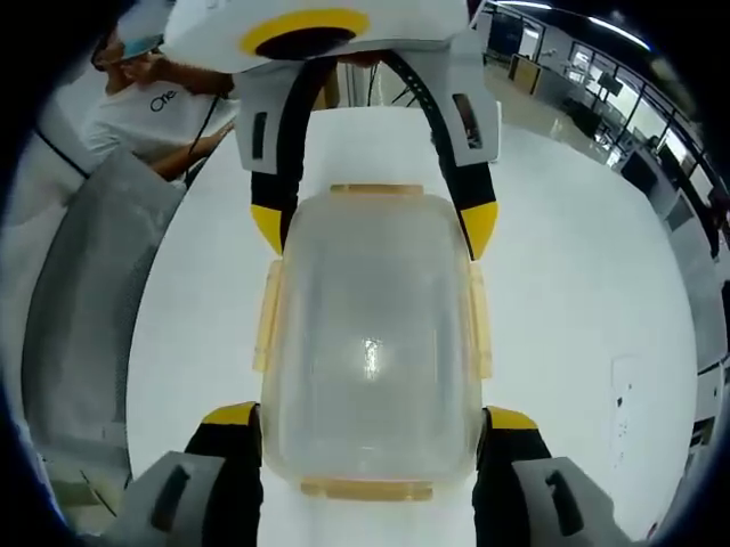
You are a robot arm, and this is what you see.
What's the range from the camera to the point at (x=542, y=414) in inches?
Answer:
5.9 in
Let me know the depth of the point at (x=545, y=147). Answer in inches.
Answer:
12.1 in
How far into the scene is the point at (x=259, y=121), counting from the camera in inches?
Answer:
3.6 in
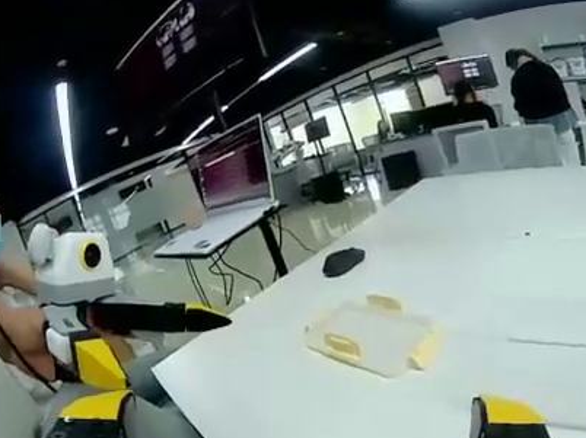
What's the range from the camera to the container seen at (x=372, y=336) in inches?
Answer:
15.0 in
Let me know the depth of the point at (x=236, y=409). Answer in inches.
Answer:
12.9 in
How far into the scene is the point at (x=352, y=127), counting from the camera in inches?
Answer:
200.2 in
